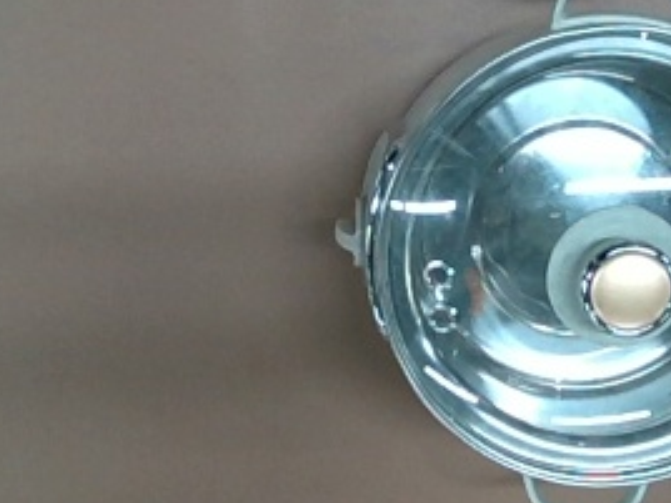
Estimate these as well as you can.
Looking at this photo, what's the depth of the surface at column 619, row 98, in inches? 21.7 inches
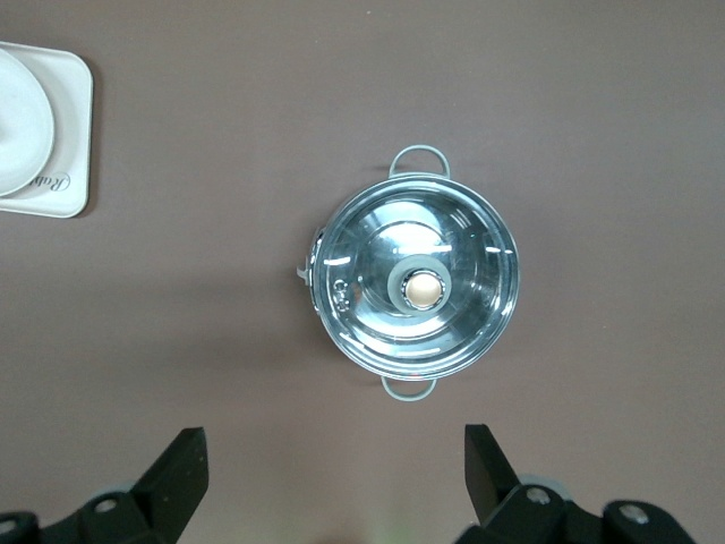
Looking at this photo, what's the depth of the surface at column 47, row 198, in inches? 23.7 inches
